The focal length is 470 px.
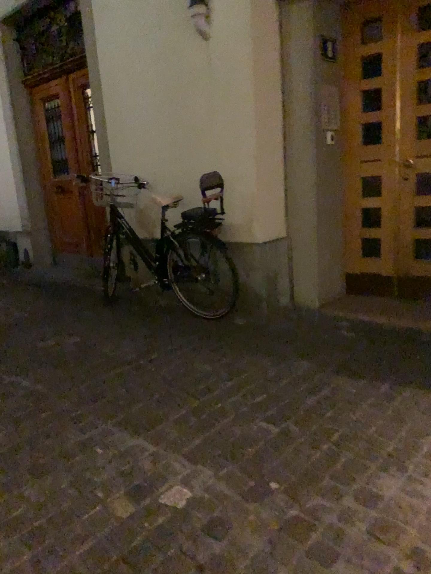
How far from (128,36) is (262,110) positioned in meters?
1.48

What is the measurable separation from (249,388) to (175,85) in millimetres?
2369

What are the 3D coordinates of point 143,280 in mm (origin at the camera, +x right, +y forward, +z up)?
(-669, 4480, 4)

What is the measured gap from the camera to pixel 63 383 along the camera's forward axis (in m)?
2.71

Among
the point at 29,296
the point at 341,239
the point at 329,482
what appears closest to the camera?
the point at 329,482

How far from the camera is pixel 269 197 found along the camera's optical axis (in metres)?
3.33

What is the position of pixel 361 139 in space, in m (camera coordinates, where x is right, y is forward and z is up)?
(1.08, 3.51, 1.05)

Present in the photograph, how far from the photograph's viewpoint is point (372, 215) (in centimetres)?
358

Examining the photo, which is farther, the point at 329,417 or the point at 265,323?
the point at 265,323

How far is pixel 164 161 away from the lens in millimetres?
3850

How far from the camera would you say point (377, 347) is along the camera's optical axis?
2910mm

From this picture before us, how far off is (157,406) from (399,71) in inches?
107

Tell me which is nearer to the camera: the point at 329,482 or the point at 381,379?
the point at 329,482

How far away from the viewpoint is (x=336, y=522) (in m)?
1.59

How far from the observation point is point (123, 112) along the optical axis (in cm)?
408

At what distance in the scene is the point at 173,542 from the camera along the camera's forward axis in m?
1.55

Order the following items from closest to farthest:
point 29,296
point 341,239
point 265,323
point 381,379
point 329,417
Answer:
point 329,417 → point 381,379 → point 265,323 → point 341,239 → point 29,296

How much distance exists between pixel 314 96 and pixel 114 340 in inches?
86.6

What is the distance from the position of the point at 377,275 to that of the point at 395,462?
203 centimetres

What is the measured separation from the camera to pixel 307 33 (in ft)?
10.6

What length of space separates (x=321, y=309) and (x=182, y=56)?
7.01 ft

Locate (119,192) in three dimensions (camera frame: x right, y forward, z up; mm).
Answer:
(-831, 4129, 765)

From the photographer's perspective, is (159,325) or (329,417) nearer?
(329,417)
